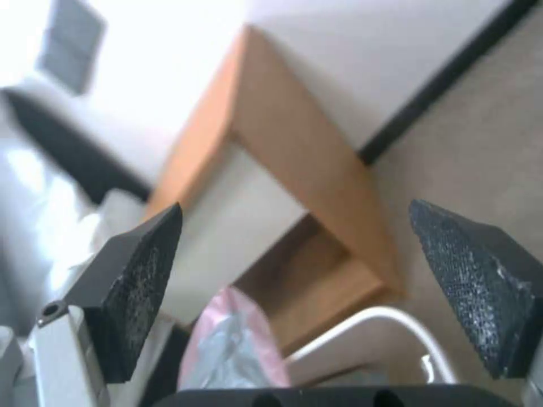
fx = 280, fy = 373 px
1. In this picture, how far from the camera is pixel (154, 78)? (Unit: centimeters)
66 centimeters
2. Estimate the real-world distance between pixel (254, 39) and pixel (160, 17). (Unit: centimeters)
21 centimeters
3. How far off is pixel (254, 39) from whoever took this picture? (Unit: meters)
0.57 meters
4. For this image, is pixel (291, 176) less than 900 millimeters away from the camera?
yep
